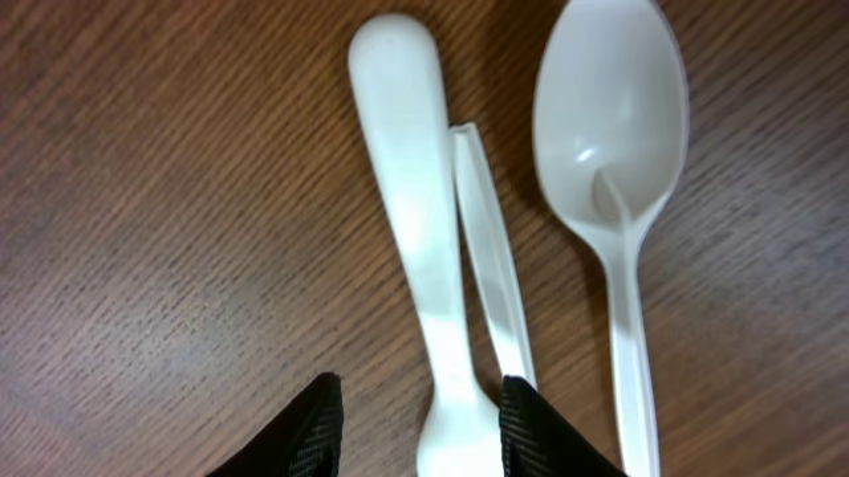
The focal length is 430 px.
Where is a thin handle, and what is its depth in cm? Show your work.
Position in the image: (488, 252)
Opposite edges: (471, 263), (511, 253)
Size in the image = sqrt((511 - 471)**2 + (263 - 253)**2) = 41 px
Physical size ~ 1.1 cm
Distance = focal length * physical size / size in the image = 430 * 1.1 / 41 = 11.5 cm
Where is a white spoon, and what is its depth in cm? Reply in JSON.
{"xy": [612, 119], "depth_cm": 10.7}
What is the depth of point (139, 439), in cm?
14.0
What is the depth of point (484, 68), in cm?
11.2
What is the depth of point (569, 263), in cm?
12.5
